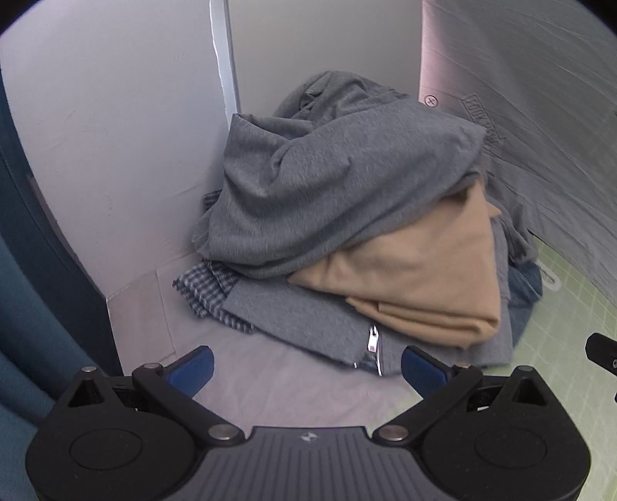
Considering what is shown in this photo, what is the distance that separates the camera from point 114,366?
0.29 metres

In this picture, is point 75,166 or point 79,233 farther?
point 79,233

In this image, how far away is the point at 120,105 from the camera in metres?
0.24

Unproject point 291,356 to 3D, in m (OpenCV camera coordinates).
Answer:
(-0.018, 0.083, 0.306)

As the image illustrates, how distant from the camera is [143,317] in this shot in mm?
343

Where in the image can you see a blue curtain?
(23, 289)

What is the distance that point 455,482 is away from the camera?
0.129 feet

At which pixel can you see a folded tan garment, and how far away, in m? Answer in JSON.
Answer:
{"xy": [420, 278], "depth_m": 0.272}

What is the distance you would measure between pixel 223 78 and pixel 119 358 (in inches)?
15.04

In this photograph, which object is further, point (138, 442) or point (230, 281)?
point (230, 281)

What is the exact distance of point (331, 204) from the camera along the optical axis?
0.980 feet

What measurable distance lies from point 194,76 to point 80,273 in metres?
0.29

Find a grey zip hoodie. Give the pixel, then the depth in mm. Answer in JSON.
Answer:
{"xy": [309, 324], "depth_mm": 317}

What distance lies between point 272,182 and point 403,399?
0.27 metres

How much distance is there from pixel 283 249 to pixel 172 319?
171mm

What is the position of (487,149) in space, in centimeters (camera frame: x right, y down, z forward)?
(37.6, -27.2, 47.0)

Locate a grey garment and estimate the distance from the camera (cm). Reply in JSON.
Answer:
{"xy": [328, 185], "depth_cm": 30.1}

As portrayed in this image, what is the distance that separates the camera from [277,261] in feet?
1.11

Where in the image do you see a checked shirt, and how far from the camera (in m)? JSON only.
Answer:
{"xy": [204, 285], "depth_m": 0.344}

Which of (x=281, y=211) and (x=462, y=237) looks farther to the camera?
(x=281, y=211)

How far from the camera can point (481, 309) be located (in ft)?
0.81

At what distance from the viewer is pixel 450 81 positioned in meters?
0.42
